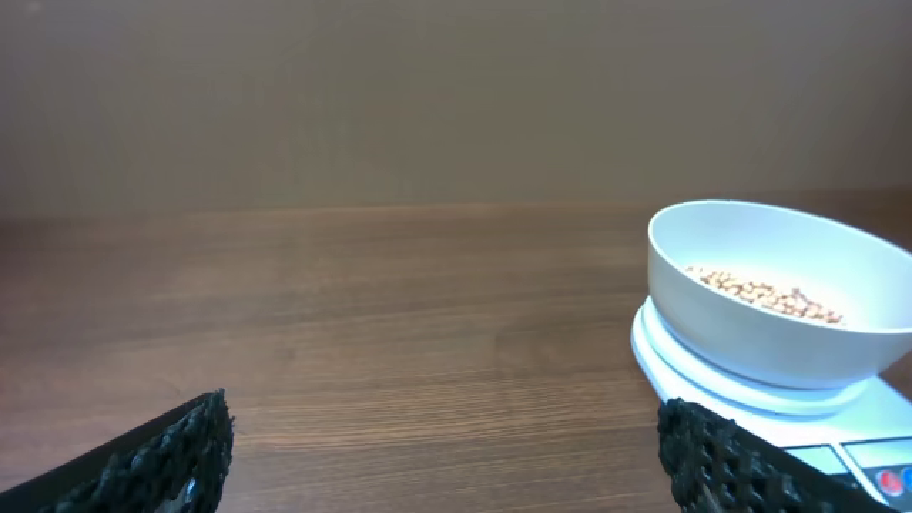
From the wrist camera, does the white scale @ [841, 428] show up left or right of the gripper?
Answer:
right
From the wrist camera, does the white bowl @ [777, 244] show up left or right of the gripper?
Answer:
right
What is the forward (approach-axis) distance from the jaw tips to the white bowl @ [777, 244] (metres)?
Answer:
around 0.261 metres
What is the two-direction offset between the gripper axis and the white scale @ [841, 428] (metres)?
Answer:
0.233 metres right, 0.142 metres down
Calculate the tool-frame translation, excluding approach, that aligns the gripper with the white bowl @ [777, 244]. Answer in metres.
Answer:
0.254 metres right, 0.078 metres down
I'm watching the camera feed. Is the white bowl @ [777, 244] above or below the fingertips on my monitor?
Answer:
above
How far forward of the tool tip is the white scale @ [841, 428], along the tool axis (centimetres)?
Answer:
around 13.3 centimetres
